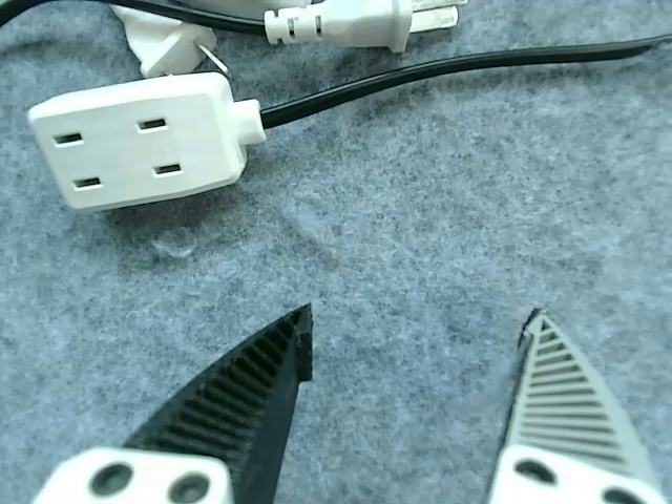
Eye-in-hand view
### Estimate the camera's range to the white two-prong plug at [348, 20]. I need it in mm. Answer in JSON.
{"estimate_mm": 167}

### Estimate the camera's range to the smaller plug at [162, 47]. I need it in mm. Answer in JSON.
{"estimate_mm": 182}

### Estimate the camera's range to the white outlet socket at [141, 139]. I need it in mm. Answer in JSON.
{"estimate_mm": 155}

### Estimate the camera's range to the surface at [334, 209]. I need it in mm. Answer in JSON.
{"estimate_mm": 188}

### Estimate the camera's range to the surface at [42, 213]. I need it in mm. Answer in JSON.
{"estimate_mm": 198}

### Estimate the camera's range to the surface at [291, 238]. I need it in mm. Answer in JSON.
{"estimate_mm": 188}

